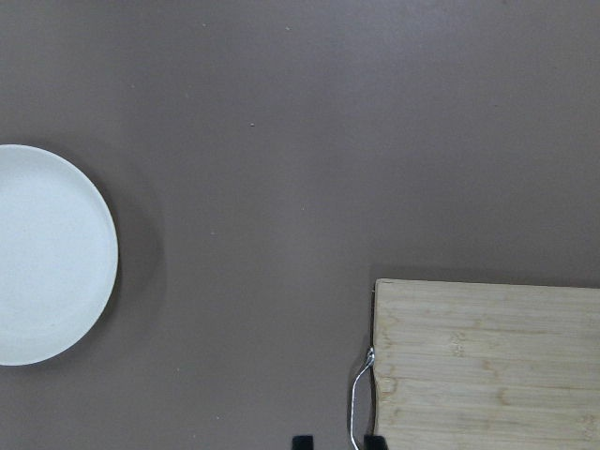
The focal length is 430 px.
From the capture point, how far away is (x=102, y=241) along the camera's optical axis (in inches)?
16.01

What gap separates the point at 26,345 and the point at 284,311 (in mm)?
241

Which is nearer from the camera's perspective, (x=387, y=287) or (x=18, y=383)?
(x=387, y=287)

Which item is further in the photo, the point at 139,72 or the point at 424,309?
the point at 139,72

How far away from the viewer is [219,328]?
0.407 meters

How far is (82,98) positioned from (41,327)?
221 millimetres

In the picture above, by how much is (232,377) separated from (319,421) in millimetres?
90

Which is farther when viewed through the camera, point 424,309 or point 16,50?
point 16,50

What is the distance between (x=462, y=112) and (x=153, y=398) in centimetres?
39.4

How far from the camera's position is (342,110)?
15.90 inches

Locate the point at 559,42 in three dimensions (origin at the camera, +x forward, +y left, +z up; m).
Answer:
(0.394, -0.236, 0.165)

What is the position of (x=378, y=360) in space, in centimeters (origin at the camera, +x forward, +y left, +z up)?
(38.5, -6.8, -12.1)

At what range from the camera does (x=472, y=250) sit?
39.7 centimetres

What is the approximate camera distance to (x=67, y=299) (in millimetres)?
409

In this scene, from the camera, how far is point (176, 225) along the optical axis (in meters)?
0.410

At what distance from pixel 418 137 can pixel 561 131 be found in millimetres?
129

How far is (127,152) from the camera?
0.413 m

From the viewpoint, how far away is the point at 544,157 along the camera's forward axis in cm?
39.5

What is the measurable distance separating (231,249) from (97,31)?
0.247 m

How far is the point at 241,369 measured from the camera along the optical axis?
0.405 metres

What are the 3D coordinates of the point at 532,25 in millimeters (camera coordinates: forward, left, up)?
(396, -212, 181)
